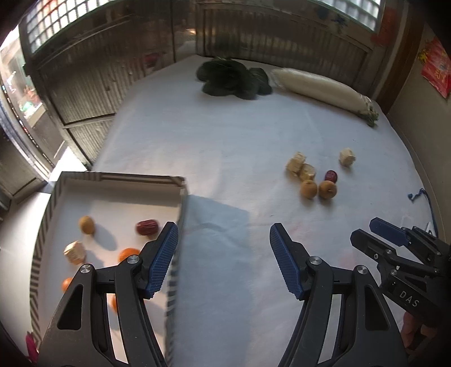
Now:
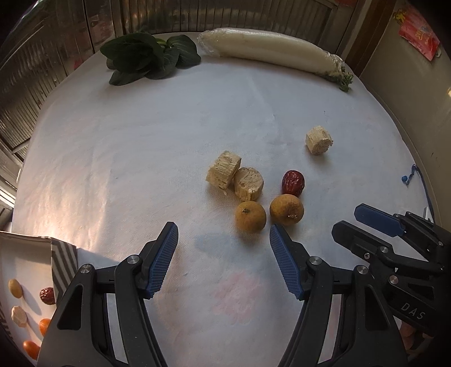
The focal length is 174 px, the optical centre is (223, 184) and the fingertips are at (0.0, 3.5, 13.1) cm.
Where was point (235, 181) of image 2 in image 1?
[301, 169]
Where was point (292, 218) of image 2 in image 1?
[331, 191]
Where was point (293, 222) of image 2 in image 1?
[330, 196]
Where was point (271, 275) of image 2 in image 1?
[318, 225]
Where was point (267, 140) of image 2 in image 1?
[317, 152]
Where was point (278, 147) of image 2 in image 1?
[323, 157]
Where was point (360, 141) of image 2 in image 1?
[377, 163]
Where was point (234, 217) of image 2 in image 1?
[300, 188]
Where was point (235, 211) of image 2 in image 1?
[301, 184]
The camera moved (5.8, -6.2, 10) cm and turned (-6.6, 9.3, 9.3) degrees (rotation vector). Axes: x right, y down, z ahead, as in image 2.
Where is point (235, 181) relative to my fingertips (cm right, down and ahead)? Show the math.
Same point in image 1: (301, 169)
Lens distortion: too large to triangulate
Depth by eye ~ 14.1 cm
Right of the camera = (x - centre x) * depth / focal length = (235 - 223) * 14.1 / 174 = 1.0 cm
Down from the camera = (y - centre y) * depth / focal length = (181 - 184) * 14.1 / 174 = -0.2 cm
From the fingertips = (right, down, depth) - fingertips = (1.0, -0.2, 14.1) - (0.0, 3.5, 13.1) = (1.0, -3.7, 1.0) cm
Is that point where the fingertips would close? no
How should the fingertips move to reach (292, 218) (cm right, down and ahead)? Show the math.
Same point in image 1: (331, 191)
Lens distortion: too large to triangulate
Depth by eye ~ 12.6 cm
Right of the camera ~ 5.4 cm
Down from the camera ~ 2.6 cm
From the fingertips = (right, down, depth) - fingertips = (5.4, 2.6, 12.6) - (0.0, 3.5, 13.1) = (5.4, -0.9, -0.5) cm
Is that point where the fingertips would close? no
